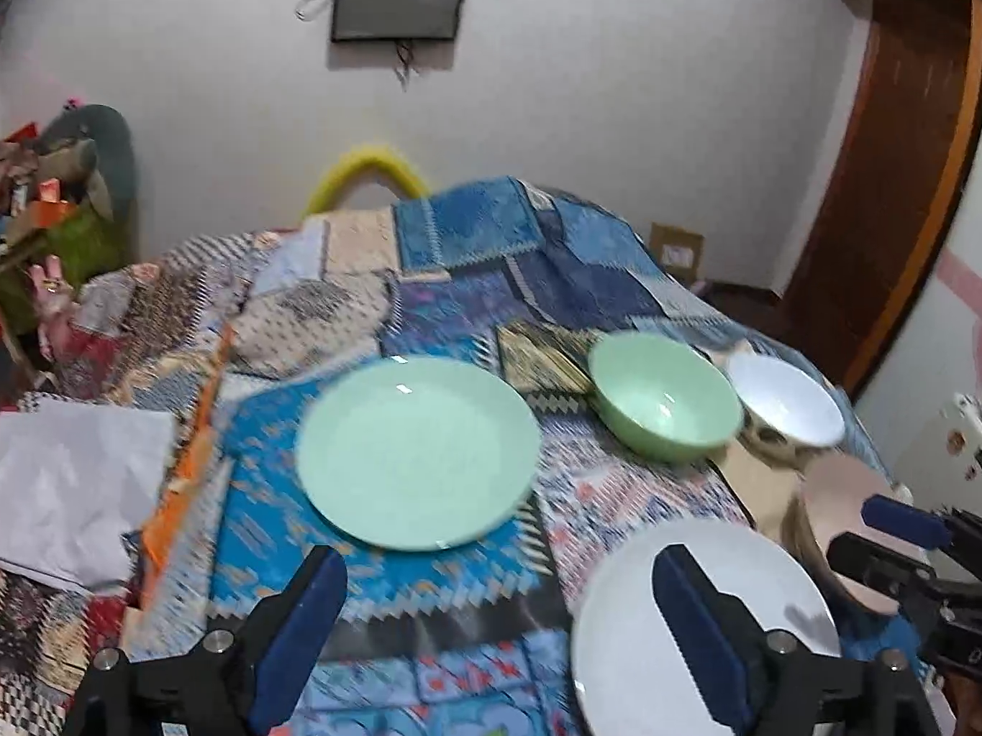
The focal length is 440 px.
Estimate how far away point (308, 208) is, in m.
1.309
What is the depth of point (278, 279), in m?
0.619
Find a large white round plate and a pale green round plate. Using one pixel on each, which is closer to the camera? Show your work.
Large white round plate: pixel (637, 658), depth ≈ 22.4 cm
Pale green round plate: pixel (418, 451), depth ≈ 33.7 cm
Compare the depths: 22.4 < 33.7
Answer: large white round plate
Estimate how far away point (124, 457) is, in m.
0.423
